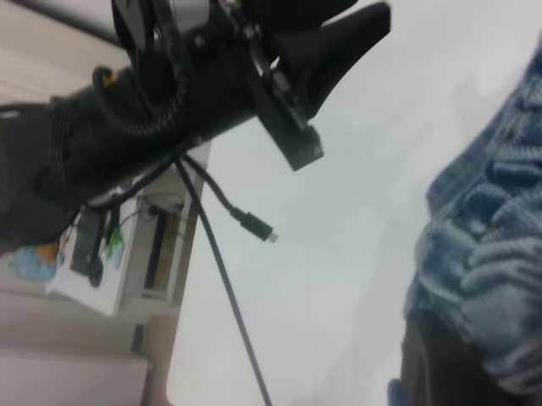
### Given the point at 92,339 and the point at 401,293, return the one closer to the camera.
the point at 401,293

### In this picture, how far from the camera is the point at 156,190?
2.01 meters

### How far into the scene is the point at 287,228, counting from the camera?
0.64 meters

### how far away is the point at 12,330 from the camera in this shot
3.21 meters

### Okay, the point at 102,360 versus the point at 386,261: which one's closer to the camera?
the point at 386,261

